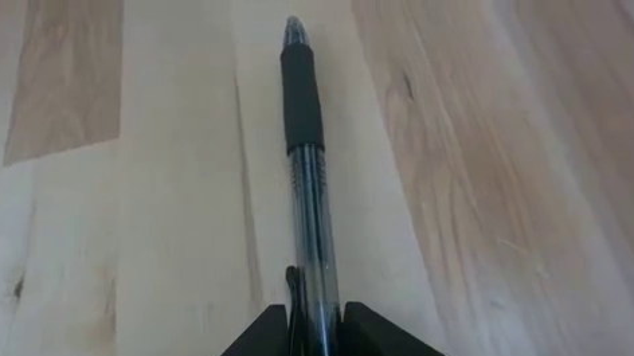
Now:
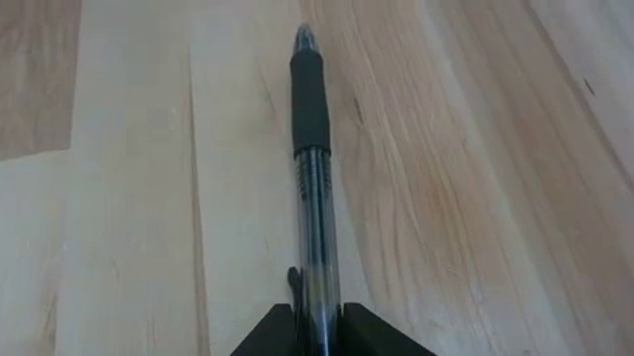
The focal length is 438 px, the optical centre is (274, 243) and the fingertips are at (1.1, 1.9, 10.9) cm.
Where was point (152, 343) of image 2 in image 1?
[208, 326]
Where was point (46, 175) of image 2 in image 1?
[97, 165]
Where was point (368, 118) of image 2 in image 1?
[420, 96]
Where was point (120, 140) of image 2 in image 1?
[167, 128]
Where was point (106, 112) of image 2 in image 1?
[153, 101]
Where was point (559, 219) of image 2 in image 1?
[633, 193]
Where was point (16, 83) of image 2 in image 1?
[65, 77]
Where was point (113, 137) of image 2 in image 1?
[160, 126]
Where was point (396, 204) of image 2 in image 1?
[453, 183]
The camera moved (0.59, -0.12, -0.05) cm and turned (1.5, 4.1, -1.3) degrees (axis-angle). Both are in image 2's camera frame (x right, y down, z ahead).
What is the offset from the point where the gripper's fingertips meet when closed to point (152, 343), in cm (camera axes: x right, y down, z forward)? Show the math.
In image 1: (208, 326)
Lens distortion: small
With the camera's turn undone = (208, 326) rotated by (-1.5, -4.1, 1.3) degrees = (173, 337)
Shift in x = 173 − 152 = 21 px
Pixels from centre = 173 − 274 = -101 px
Depth = (focal length × move right − pixels from centre × move ahead) ÷ shift = (438 × 0.59 − (-101) × (-0.05)) ÷ 21 = (258.42 − 5.05) ÷ 21 = 253.37 ÷ 21 = 12.1 cm
Right of the camera = (x − centre x) × depth ÷ focal length = (152 − 274) × 12.1 ÷ 438 = -3.4 cm
Down from the camera = (y − centre y) × depth ÷ focal length = (343 − 243) × 12.1 ÷ 438 = 2.8 cm
Offset = (right, down, depth) − fingertips = (-3.4, 2.8, 12.1) − (1.1, 1.9, 10.9) = (-4.5, 0.9, 1.2) cm
Between the fingers? maybe
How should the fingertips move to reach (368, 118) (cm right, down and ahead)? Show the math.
In image 1: (420, 96)
Lens distortion: small
With the camera's turn undone = (420, 96) rotated by (-1.5, -4.1, 1.3) degrees = (388, 114)
Shift in x = 388 − 368 = 20 px
Pixels from centre = 388 − 274 = 114 px
Depth = (focal length × move right − pixels from centre × move ahead) ÷ shift = (438 × 0.59 − 114 × (-0.05)) ÷ 20 = (258.42 − (-5.7)) ÷ 20 = 264.12 ÷ 20 = 13.2 cm
Right of the camera = (x − centre x) × depth ÷ focal length = (368 − 274) × 13.2 ÷ 438 = 2.8 cm
Down from the camera = (y − centre y) × depth ÷ focal length = (118 − 243) × 13.2 ÷ 438 = -3.8 cm
Offset = (right, down, depth) − fingertips = (2.8, -3.8, 13.2) − (1.1, 1.9, 10.9) = (1.7, -5.7, 2.3) cm
Between the fingers? no
